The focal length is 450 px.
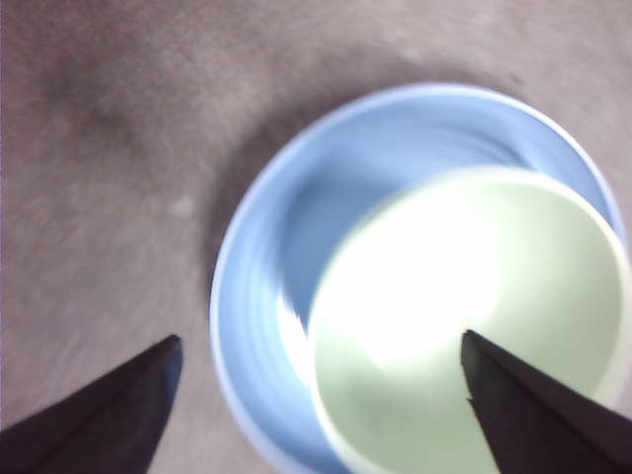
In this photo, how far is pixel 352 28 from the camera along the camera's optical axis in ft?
0.665

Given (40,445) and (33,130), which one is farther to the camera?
(33,130)

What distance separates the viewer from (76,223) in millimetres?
199

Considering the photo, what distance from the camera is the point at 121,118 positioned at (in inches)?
7.64

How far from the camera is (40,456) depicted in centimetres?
7.1

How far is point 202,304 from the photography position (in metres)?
0.215

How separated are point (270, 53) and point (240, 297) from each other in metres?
0.109

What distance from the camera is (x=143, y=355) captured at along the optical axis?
0.356 ft

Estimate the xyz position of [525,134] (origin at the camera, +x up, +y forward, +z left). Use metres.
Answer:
(0.048, 0.209, -0.094)

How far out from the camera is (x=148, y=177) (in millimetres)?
200

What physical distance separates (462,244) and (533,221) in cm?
3.7

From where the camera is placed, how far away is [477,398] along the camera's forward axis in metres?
0.110

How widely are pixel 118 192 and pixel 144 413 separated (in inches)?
4.94

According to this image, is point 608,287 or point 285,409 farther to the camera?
point 285,409

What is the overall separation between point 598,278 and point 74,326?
9.17 inches

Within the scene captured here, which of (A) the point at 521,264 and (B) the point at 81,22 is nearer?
(B) the point at 81,22

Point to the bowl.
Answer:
[464, 327]

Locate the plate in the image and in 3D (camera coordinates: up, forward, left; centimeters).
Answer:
[287, 227], at (0.5, 20.6, 1.6)

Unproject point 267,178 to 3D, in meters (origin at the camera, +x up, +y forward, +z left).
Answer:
(0.025, 0.188, 0.024)
